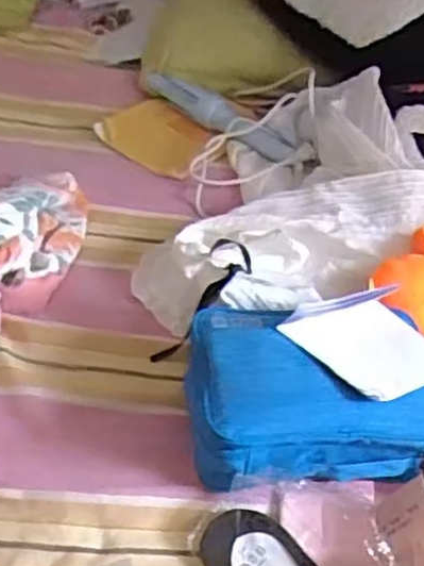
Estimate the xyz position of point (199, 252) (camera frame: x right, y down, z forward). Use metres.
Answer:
(-0.014, -0.036, 0.963)

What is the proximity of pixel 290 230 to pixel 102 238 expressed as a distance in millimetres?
275

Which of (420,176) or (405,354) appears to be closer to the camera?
(405,354)

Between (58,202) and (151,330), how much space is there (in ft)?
0.796

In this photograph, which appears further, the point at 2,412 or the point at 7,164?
the point at 7,164

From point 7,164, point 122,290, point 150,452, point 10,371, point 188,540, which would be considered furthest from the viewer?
point 7,164

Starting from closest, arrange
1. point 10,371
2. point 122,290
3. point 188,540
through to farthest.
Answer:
point 188,540
point 10,371
point 122,290

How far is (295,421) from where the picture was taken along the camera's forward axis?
2.319 ft

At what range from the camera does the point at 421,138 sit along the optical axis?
1.030 m

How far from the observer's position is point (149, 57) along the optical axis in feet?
4.279

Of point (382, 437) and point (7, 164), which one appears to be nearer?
point (382, 437)

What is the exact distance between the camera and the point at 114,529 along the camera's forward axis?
28.97 inches

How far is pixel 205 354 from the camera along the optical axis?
0.766 metres

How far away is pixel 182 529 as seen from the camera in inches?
28.83

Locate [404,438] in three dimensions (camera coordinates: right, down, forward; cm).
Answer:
(19.7, 15.9, 71.6)

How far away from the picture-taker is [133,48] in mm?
1371

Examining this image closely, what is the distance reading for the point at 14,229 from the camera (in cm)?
97.4

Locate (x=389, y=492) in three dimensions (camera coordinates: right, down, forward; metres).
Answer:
(0.197, 0.232, 0.771)

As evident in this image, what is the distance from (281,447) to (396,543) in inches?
5.93

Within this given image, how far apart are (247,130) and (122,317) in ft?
1.267

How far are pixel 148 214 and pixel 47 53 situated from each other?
44.5 centimetres

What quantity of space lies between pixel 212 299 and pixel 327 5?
1.679 feet

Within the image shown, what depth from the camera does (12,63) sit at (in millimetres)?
1352
